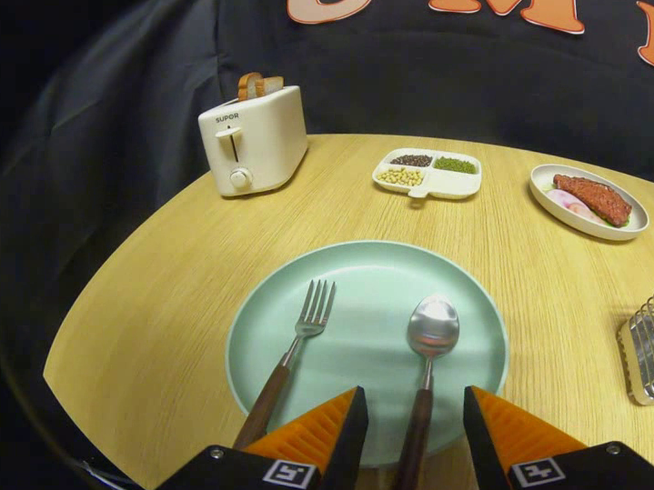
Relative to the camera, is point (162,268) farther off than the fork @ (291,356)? yes
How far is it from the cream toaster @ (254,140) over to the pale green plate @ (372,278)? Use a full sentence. The real-world distance between the cream toaster @ (254,140) and the pale green plate @ (372,278) is approximately 10.9 in.
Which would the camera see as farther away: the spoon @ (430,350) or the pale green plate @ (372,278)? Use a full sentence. In this photo, of the spoon @ (430,350) and the pale green plate @ (372,278), the more distant one is the pale green plate.
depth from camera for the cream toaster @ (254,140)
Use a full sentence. The distance between the lens and the cream toaster @ (254,140) is 15.2 in.
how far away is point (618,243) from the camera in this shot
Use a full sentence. Point (618,243) lies at roughly 9.7 in from the camera.
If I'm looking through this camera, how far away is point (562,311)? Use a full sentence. Relative to the camera, point (562,311) sits at a depth of 7.7 in.
